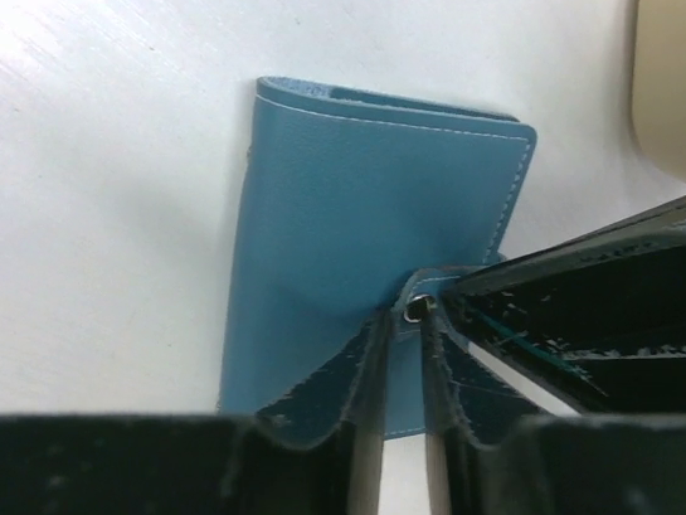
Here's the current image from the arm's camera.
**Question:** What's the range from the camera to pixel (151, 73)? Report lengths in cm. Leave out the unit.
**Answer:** 11.7

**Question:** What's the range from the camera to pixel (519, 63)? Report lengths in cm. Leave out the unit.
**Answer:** 14.6

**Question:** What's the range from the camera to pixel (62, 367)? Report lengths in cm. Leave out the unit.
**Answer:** 14.1

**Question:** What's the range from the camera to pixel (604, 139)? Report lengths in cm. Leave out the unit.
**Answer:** 17.0

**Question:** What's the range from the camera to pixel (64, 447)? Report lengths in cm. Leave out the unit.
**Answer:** 3.5

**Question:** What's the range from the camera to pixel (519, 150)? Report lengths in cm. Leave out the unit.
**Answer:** 14.3

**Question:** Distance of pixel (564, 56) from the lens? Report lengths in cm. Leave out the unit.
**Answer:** 15.0

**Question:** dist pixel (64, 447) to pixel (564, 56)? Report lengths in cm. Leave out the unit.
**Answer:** 15.7

